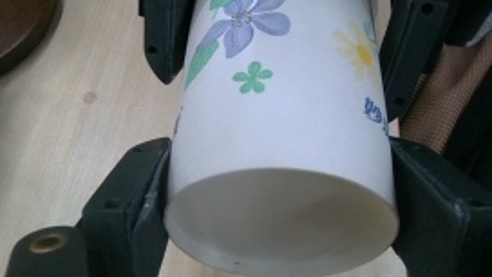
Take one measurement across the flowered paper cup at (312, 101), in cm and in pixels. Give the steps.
True span ≈ 4.2 cm
Edges: (183, 101), (382, 101)
Apparent span = 382 - 183 = 199 px
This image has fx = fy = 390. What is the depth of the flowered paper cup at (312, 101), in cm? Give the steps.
Distance = focal length × true span / apparent span = 390 × 4.2 / 199 = 8.2 cm
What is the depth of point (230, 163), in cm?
6.8
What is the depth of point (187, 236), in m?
0.08
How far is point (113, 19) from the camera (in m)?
0.20
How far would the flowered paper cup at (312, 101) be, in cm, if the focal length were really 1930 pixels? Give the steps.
Distance = focal length × true span / apparent span = 1930 × 4.2 / 199 = 40.7 cm
